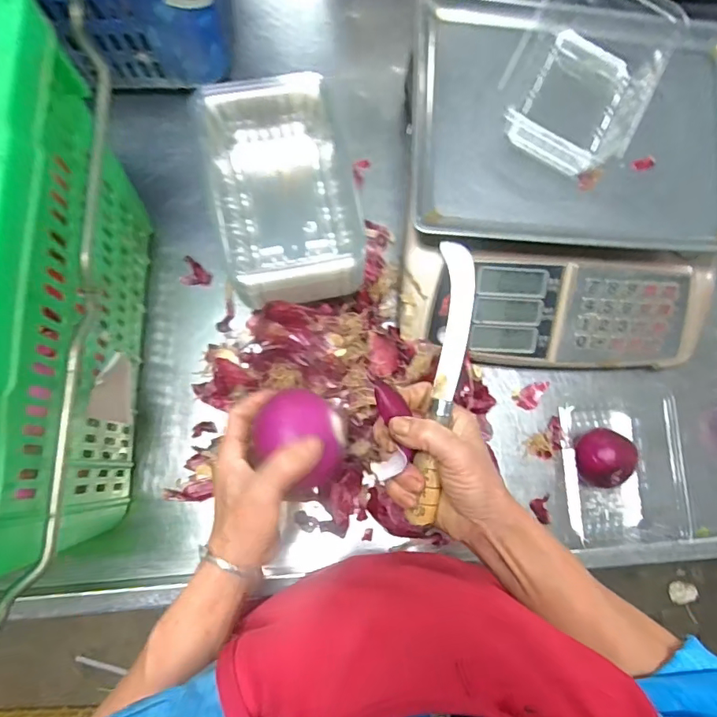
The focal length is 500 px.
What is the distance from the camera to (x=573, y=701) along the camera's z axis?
205 mm

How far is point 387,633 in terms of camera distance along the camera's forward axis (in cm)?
24.7

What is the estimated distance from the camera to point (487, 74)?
51.0 centimetres

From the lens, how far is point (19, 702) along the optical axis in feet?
3.73

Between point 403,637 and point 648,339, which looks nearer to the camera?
point 403,637

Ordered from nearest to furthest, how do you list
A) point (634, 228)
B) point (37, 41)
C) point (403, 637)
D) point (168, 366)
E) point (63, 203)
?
point (403, 637) < point (37, 41) < point (63, 203) < point (634, 228) < point (168, 366)

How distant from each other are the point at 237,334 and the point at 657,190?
453 millimetres

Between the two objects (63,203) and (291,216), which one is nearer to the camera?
(63,203)

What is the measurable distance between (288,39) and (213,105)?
234 millimetres

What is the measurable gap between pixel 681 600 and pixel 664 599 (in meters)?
0.04

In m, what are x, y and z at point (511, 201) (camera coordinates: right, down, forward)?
(0.149, -0.147, 0.492)

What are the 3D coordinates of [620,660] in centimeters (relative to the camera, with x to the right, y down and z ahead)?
(17.2, 19.8, 28.9)

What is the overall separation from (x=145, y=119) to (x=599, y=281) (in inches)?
20.78

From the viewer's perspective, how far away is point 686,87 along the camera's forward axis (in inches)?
19.79

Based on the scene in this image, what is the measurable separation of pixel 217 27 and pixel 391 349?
366mm

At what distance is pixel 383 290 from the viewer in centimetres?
55.8

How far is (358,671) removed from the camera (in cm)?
22.2

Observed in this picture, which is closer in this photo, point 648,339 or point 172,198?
point 648,339

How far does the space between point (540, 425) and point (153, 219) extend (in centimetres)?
49.5

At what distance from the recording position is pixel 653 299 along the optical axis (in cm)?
51.2

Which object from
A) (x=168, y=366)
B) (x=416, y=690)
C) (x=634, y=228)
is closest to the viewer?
(x=416, y=690)

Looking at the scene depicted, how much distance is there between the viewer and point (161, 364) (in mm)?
556

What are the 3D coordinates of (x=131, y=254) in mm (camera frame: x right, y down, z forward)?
(-215, -95, 514)
